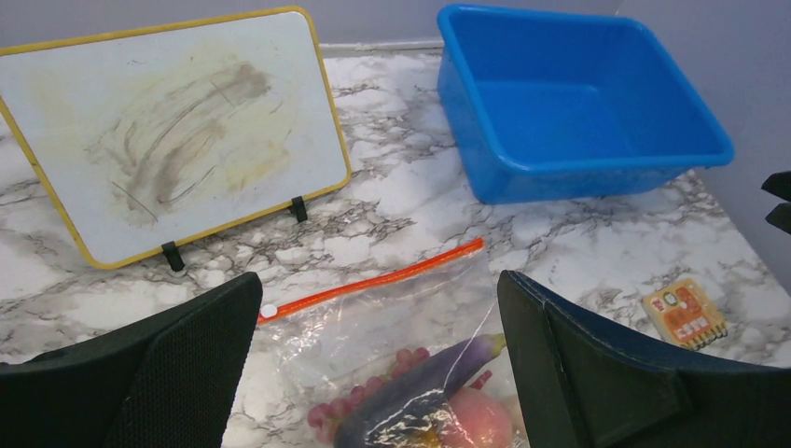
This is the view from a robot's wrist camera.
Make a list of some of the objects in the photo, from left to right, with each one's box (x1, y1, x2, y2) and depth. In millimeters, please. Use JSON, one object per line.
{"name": "whiteboard with yellow frame", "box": [0, 7, 351, 269], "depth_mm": 398}
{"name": "clear plastic zip bag", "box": [260, 240, 527, 448], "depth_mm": 456}
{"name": "red grape bunch", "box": [307, 347, 430, 444], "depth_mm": 401}
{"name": "purple eggplant", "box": [333, 333, 506, 448], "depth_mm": 351}
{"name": "blue plastic bin", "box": [438, 5, 733, 203], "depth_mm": 709}

